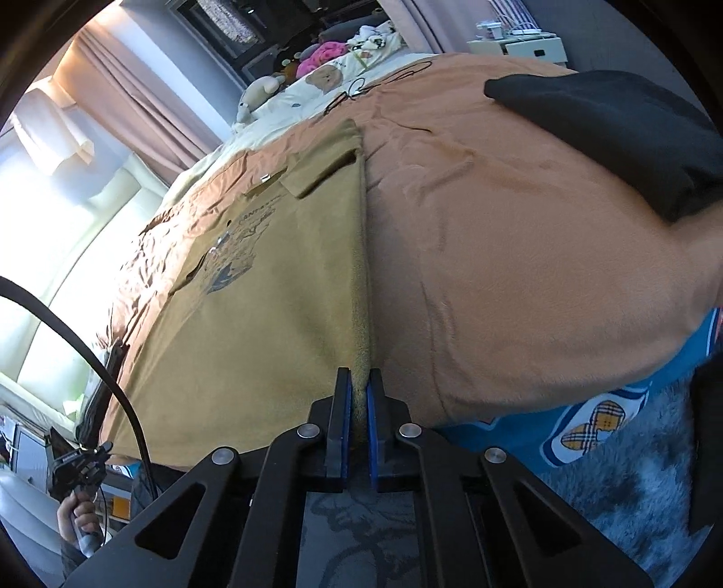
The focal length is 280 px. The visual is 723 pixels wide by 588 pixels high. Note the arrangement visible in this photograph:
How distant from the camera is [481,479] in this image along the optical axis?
0.066m

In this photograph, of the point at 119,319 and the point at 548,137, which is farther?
the point at 119,319

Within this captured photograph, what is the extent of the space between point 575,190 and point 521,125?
0.514ft

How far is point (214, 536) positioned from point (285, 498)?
0.069 feet

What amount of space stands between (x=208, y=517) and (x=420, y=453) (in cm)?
5.9

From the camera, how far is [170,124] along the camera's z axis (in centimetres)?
124.4

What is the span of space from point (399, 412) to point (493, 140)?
0.344 meters

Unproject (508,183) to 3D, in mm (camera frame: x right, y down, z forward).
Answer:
(148, -121, 238)

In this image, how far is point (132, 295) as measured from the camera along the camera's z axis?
2.501 ft

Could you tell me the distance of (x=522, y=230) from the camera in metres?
0.203

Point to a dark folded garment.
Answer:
(633, 131)

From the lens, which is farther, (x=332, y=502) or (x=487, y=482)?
(x=332, y=502)

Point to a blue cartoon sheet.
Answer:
[587, 420]

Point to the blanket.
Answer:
(519,253)

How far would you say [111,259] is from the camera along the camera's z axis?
1.127 meters

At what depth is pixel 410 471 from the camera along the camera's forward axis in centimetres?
7.1

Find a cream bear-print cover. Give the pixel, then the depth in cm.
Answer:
(326, 76), 120.6 cm

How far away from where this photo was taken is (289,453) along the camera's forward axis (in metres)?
0.074

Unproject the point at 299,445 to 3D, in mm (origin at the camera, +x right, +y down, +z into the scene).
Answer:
(-17, 41, 78)

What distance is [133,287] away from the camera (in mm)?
787
